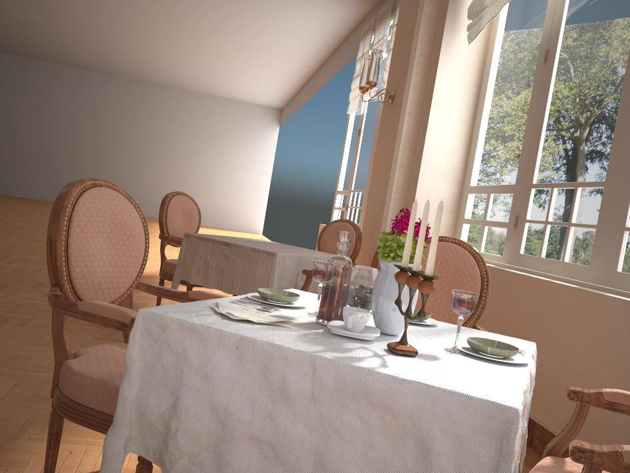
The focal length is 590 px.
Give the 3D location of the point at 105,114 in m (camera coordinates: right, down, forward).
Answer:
(-6.23, -3.61, 17.65)

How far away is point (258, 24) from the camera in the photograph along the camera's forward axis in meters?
10.3

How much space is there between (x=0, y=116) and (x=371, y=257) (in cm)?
1611

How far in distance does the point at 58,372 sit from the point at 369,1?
777 cm

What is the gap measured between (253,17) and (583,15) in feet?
24.9

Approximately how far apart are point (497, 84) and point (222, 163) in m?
14.9

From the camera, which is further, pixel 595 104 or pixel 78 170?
pixel 78 170

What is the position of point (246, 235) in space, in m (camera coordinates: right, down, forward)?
(-1.93, -0.02, 16.76)

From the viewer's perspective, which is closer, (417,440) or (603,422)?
(417,440)

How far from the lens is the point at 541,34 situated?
361cm

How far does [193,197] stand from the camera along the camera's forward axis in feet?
60.0

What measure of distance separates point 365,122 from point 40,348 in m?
5.31

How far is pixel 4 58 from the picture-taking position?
17.1 metres

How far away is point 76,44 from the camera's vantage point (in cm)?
1429

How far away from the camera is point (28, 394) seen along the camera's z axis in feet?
8.08

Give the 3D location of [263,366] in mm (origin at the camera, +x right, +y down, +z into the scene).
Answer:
(-98, 249, 1128)

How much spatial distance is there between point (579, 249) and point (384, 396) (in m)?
2.25

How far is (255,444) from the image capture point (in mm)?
1123

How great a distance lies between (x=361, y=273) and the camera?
1.47 metres

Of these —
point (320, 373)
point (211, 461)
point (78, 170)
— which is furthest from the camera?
point (78, 170)

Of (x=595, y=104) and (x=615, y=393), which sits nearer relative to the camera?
(x=615, y=393)

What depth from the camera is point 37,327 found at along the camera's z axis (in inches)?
138

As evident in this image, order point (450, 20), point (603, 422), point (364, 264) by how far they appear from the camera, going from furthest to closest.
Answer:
point (364, 264), point (450, 20), point (603, 422)
